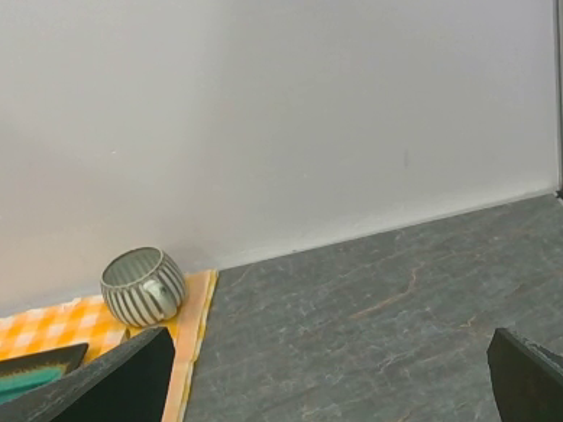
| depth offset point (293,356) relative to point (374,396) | 3 inches |
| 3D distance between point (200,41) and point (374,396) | 18 inches |
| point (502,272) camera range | 25 inches |
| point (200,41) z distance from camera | 27 inches |
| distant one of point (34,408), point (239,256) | point (239,256) |
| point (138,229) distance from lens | 32 inches |
